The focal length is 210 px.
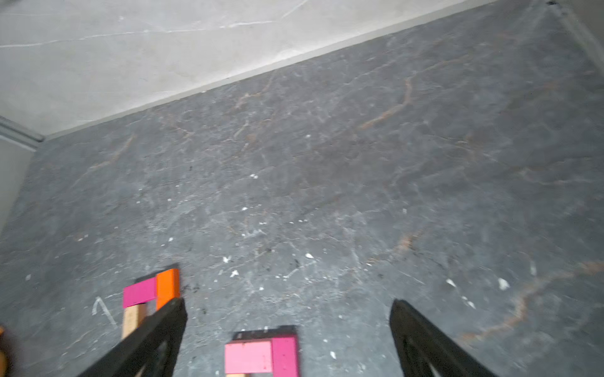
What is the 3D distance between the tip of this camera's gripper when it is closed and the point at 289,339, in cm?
19.0

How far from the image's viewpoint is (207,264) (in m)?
0.32

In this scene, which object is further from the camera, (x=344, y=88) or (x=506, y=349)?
(x=344, y=88)

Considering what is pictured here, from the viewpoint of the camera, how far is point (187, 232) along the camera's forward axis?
13.74 inches

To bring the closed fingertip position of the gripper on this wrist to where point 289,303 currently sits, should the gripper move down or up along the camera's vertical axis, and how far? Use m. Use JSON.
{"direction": "down", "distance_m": 0.087}

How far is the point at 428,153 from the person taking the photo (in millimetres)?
290

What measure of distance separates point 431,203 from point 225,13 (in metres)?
0.43

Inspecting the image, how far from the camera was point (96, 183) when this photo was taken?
45.0cm

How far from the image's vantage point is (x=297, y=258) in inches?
11.40

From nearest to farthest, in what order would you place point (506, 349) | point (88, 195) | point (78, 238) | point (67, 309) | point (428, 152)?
point (506, 349) → point (428, 152) → point (67, 309) → point (78, 238) → point (88, 195)

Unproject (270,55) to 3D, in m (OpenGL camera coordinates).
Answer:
(-0.041, 0.252, -0.428)

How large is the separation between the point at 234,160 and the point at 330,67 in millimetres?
235

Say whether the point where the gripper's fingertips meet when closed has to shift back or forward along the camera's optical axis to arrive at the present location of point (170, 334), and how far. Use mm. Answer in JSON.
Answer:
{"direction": "back", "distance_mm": 23}

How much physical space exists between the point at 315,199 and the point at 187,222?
0.22m

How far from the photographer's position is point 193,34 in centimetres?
39.0

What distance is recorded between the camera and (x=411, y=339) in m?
0.08

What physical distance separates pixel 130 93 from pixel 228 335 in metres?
0.53

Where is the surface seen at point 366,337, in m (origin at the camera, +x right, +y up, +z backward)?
(0.087, -0.158, -0.240)

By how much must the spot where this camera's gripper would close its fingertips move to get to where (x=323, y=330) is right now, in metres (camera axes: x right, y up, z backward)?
(0.039, -0.109, -0.158)

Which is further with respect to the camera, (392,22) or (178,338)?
(392,22)

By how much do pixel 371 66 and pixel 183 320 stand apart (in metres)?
0.41

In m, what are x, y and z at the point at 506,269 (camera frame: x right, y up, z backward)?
(0.233, -0.082, -0.228)

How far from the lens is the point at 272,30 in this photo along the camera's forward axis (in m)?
0.39

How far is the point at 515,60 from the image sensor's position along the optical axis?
0.30 m

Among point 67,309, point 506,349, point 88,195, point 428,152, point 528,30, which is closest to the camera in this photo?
point 506,349

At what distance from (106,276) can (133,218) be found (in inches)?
3.81

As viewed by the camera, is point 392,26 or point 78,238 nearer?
point 392,26
